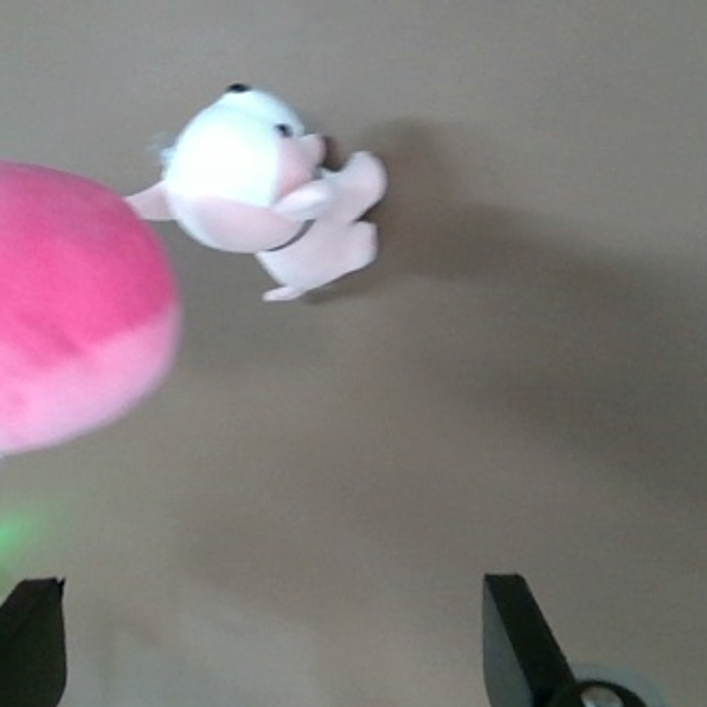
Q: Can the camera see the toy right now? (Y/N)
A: Y
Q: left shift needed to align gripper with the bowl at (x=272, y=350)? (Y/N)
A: bowl not found
